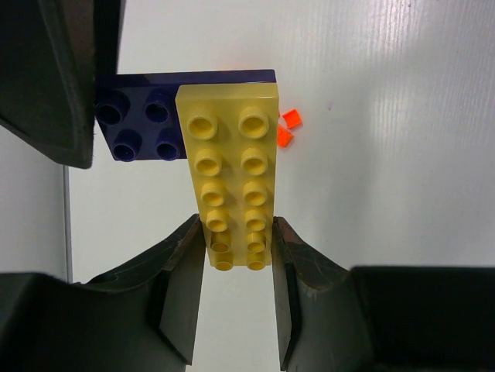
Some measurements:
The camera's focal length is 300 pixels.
[request] Which sideways nudge to the thin purple lego near <136, 110> is the risky one with the yellow lego near <227, 120> nearby, left or right from the camera's view?
A. right
B. left
[reply] A
[request] If the thin purple lego near <136, 110> slid sideways at a constant speed, which way, right or left, would get it out of the photo later?
A. left
B. right
[reply] B
